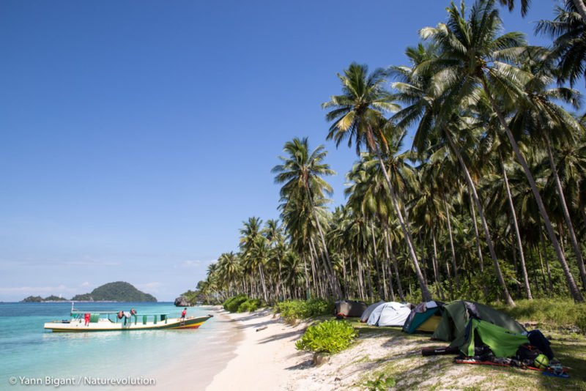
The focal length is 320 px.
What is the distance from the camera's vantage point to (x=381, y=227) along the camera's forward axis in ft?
121

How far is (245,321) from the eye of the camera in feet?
136

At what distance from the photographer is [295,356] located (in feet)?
47.1

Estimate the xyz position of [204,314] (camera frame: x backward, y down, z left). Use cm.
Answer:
(-6519, 2389, 1771)

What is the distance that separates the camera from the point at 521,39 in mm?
15312

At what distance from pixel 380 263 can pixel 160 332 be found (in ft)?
120

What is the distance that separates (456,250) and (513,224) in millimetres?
14135

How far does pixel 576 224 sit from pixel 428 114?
17.6m

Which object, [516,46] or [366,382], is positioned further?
[516,46]

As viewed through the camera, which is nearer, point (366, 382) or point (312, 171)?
point (366, 382)

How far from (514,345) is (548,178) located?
768 inches

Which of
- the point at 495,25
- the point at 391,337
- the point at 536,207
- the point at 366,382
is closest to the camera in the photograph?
the point at 366,382

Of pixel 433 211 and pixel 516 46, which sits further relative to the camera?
pixel 433 211

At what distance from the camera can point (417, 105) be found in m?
18.4

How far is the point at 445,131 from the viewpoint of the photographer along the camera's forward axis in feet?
63.1

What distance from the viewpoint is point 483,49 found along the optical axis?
591 inches

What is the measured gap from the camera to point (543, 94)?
17500 millimetres

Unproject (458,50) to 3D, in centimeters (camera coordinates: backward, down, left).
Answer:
(-1538, -688, -782)

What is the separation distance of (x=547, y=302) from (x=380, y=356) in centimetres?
1021

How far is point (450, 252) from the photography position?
126 ft

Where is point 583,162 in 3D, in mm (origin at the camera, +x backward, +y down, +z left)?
(-20422, -2095, -18259)

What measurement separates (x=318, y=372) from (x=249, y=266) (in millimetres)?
52031

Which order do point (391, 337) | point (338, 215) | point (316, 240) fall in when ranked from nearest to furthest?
point (391, 337)
point (316, 240)
point (338, 215)
